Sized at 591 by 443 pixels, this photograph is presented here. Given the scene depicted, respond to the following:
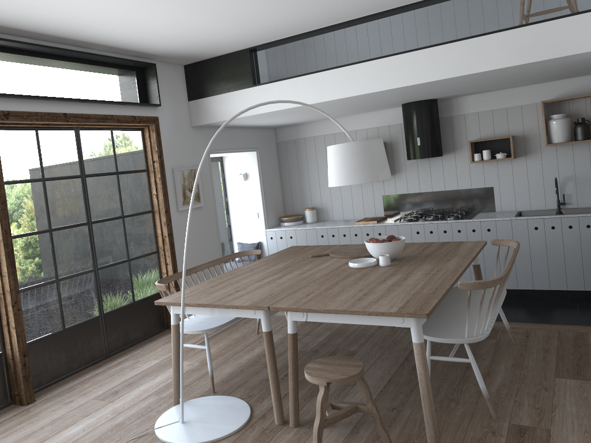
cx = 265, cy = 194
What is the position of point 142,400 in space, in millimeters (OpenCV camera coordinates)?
(-896, 1505, 3726)

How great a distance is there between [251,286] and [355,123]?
378 centimetres

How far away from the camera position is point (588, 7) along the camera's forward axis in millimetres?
3837

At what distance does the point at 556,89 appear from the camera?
557cm

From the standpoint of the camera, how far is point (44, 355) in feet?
13.8

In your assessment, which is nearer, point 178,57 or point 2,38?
point 2,38

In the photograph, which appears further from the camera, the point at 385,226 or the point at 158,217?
the point at 385,226

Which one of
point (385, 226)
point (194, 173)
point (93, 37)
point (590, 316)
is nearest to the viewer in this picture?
point (93, 37)

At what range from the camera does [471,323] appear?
3.19 meters

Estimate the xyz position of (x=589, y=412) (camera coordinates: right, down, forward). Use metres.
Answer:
(1.81, 1.22, 2.85)

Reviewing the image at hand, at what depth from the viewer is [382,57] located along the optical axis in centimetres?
459

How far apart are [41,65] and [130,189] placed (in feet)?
4.67

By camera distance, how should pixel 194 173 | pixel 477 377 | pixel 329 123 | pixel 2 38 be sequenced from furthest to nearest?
1. pixel 329 123
2. pixel 194 173
3. pixel 2 38
4. pixel 477 377

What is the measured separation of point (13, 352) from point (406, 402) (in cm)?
289

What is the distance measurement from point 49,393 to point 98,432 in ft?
3.24

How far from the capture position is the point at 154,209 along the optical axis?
5.37 m

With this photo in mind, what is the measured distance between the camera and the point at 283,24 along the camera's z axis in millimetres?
4597

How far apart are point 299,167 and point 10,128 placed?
407 cm

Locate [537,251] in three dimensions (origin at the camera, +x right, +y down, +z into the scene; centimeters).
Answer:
(283, 59, 530)

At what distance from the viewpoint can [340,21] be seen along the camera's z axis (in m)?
4.71

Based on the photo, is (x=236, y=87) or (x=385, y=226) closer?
(x=236, y=87)

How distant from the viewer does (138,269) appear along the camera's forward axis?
16.9 feet

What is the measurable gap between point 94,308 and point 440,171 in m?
4.25
